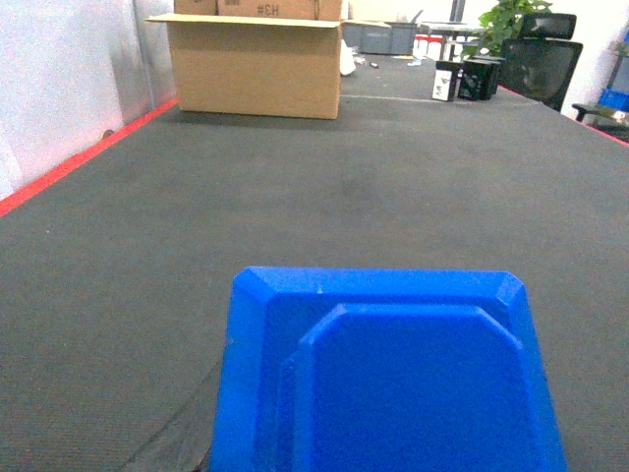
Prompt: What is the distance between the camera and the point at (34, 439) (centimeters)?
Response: Maybe 29.6 cm.

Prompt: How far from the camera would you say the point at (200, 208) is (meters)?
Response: About 0.626 m.

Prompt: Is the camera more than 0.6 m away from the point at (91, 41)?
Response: Yes

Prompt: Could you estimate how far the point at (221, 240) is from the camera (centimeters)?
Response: It's about 54.6 cm away.

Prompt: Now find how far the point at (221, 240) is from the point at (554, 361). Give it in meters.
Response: Around 0.415 m, point to point.

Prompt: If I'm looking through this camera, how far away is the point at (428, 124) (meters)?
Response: It's about 1.154 m away.

